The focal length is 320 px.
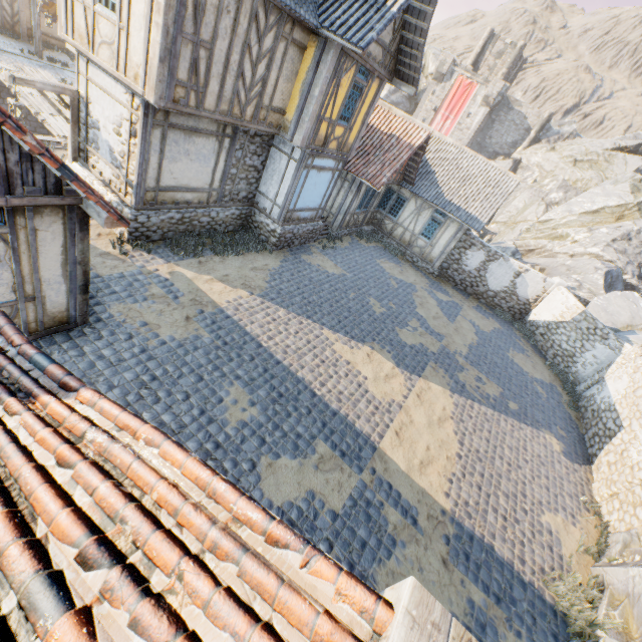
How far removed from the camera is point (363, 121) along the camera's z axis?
12.9 metres

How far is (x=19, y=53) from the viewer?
18031 mm

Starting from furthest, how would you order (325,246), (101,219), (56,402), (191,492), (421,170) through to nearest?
(421,170) → (325,246) → (101,219) → (56,402) → (191,492)

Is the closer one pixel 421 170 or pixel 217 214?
pixel 217 214

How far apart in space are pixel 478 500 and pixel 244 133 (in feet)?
41.9

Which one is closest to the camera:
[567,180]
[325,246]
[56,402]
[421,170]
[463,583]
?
[56,402]

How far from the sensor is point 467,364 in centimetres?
1305

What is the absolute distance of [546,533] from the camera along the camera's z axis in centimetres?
815

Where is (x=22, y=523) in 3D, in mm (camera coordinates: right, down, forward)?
(-1441, 976, 1550)

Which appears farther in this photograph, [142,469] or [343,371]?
[343,371]

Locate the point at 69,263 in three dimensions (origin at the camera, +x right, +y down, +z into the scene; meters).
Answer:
(-4.60, -1.06, 5.88)

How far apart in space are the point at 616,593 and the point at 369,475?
607 cm

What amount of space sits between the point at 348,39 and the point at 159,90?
16.8 ft

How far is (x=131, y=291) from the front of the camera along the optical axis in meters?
8.33

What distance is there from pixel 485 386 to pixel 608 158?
4284 centimetres

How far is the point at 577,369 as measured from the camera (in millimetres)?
15773

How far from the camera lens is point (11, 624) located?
125 cm

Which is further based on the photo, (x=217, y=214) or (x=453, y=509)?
(x=217, y=214)

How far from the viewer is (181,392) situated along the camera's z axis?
679 centimetres

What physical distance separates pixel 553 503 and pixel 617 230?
2580 centimetres

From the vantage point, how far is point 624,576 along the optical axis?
7.20 metres

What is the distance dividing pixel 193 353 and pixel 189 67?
6679 mm

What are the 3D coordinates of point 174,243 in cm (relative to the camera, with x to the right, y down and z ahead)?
(-472, -250, 1031)
